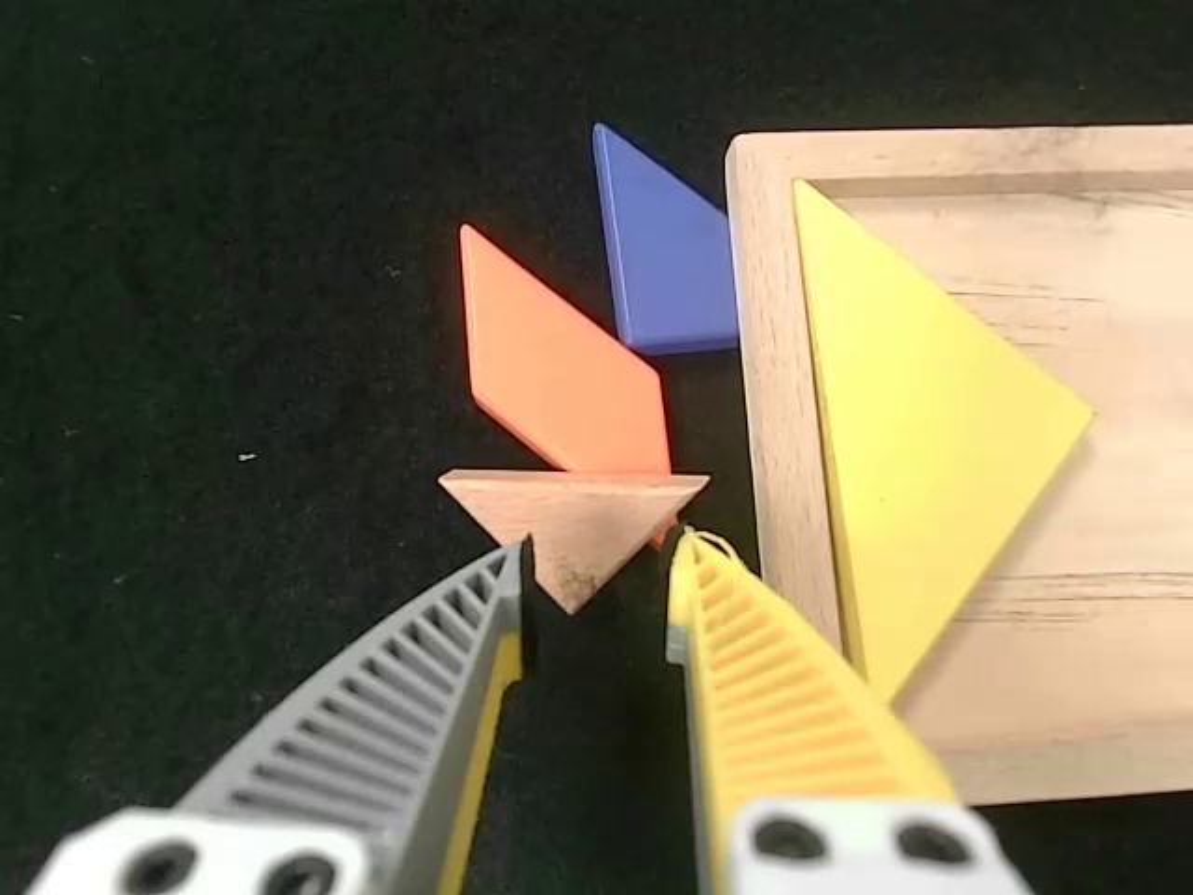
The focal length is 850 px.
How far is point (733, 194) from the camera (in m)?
0.167
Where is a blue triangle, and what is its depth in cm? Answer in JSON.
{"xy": [662, 252], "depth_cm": 16.5}
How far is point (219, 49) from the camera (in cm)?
18.3
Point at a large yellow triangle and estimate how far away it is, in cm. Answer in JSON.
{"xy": [914, 429], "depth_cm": 15.2}
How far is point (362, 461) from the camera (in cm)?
16.1
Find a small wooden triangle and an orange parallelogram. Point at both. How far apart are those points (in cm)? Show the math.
Small wooden triangle: pixel (575, 524), depth ≈ 14.6 cm
Orange parallelogram: pixel (562, 373), depth ≈ 15.8 cm
Difference in the image plane ≈ 2.7 cm
Depth difference = 15.8 − 14.6 = 1.2 cm
Total distance = √(difference in the image plane² + depth difference²) = √(2.7² + 1.2²) = 3.0 cm
